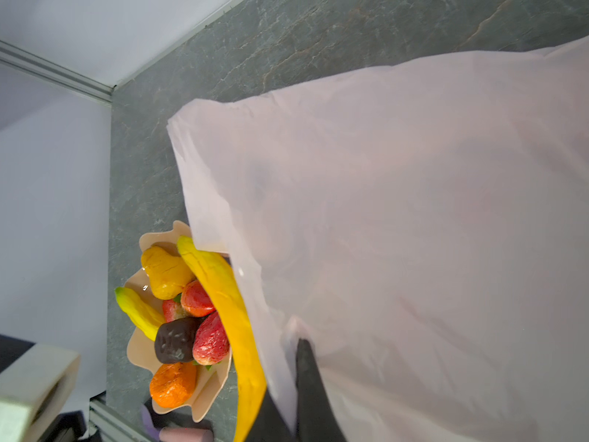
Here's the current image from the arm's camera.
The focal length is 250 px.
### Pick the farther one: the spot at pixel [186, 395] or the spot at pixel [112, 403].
spot at pixel [112, 403]

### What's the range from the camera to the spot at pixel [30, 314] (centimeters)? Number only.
50.6

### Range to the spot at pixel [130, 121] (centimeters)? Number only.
55.1

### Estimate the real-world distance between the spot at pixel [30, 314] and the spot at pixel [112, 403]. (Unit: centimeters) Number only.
24.7

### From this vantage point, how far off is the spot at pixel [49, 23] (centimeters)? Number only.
45.7

